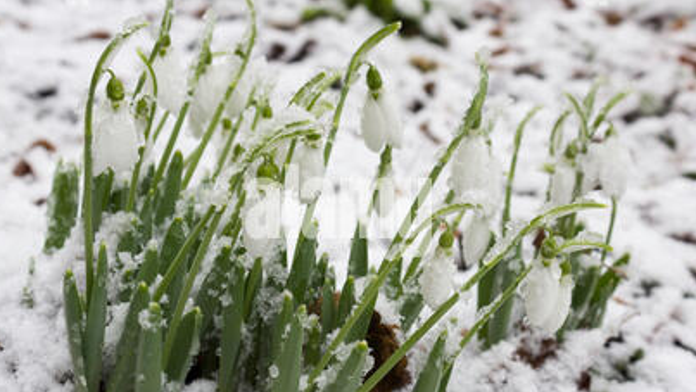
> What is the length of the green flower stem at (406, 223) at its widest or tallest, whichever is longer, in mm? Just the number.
122
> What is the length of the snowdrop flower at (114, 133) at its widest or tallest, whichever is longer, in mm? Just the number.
33
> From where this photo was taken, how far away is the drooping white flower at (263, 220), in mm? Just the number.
364
